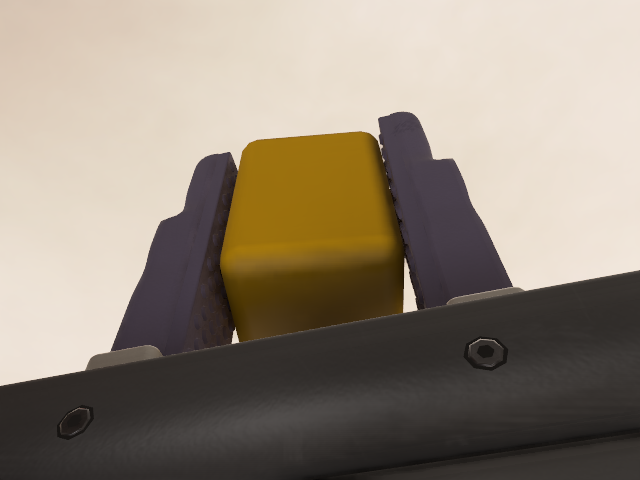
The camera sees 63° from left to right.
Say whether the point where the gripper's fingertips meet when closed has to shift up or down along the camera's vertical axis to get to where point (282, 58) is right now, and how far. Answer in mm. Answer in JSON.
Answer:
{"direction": "up", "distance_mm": 83}

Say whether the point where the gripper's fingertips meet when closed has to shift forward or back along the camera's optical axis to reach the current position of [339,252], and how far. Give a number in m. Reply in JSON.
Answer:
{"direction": "back", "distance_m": 0.048}

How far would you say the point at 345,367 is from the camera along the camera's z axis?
0.204 feet

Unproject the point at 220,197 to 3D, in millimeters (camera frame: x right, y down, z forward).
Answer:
(-24, -10, 129)

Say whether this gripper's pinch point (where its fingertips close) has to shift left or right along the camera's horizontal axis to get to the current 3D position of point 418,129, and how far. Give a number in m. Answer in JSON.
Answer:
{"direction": "right", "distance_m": 0.027}

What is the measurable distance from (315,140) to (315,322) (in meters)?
0.051

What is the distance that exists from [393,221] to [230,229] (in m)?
0.034

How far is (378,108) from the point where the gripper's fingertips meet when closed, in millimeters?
185

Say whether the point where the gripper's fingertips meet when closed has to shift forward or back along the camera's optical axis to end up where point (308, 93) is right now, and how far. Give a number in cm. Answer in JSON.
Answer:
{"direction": "forward", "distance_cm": 16.4}

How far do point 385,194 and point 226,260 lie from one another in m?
0.038

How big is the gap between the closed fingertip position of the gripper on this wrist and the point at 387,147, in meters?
0.030

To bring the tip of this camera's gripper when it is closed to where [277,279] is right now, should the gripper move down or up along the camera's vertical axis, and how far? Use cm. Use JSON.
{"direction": "down", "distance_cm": 3.0}

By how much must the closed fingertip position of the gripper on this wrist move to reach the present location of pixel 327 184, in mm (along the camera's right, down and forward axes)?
(4, 9, -31)

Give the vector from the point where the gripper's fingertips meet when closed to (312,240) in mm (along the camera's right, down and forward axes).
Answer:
(1, 22, -47)

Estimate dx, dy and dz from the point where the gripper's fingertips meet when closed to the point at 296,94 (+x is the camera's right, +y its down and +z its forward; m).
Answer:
(-0.012, -0.066, 0.164)

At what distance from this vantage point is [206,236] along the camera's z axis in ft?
0.380

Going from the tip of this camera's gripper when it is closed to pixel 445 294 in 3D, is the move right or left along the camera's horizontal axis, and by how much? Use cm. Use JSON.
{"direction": "right", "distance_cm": 2.3}

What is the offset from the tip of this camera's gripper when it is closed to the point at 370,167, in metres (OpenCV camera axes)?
(0.015, 0.004, -0.026)

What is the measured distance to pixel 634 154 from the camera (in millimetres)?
347

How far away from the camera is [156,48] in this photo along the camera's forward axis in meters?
0.297
